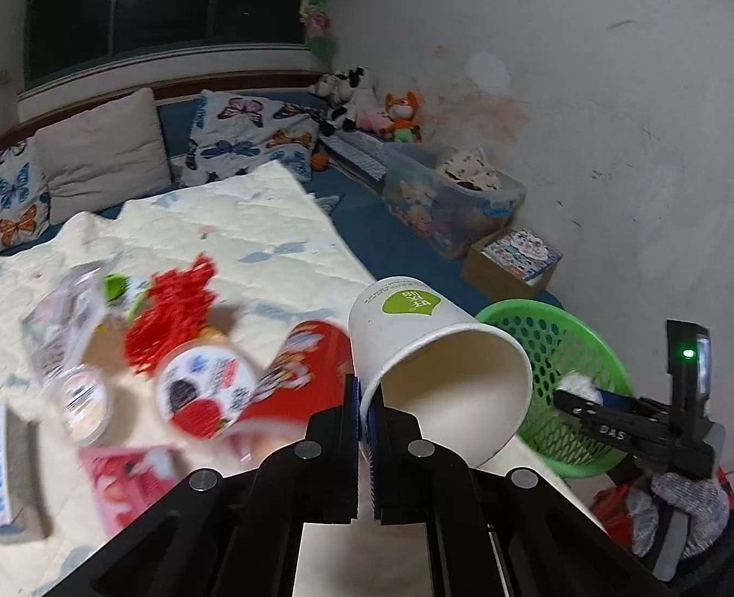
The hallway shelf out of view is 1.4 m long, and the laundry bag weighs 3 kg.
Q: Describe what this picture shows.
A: A black gripper works above a pale quilted surface scattered with packets and containers, with cushions, stuffed toys, storage boxes and a second gripper in the background.
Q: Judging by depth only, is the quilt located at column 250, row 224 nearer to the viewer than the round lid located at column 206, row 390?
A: No.
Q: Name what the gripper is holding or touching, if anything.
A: A white paper cup
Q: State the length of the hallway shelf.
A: The hallway shelf is 1.4 m long.
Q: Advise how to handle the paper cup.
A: Grip it gently to avoid crushing it.
